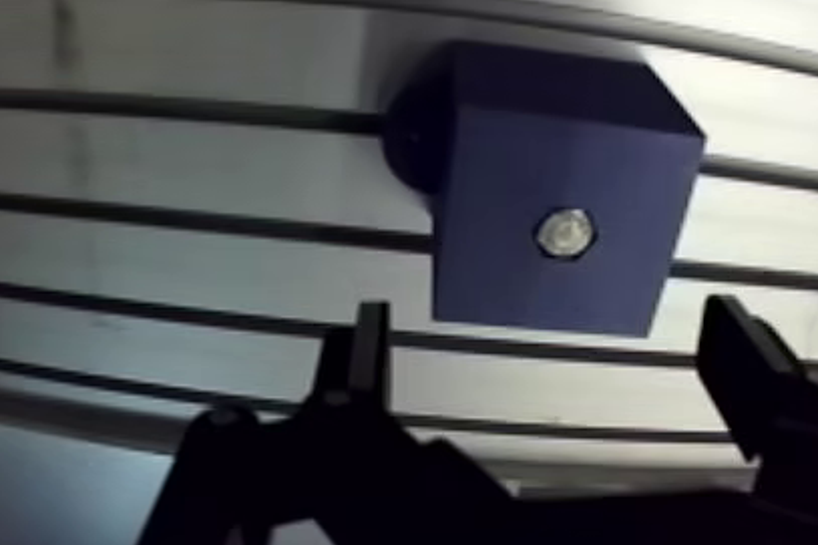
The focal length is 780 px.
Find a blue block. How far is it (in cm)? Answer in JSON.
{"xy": [541, 155], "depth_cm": 22.0}
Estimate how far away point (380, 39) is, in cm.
27.4
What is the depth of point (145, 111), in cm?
29.4
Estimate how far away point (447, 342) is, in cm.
34.8
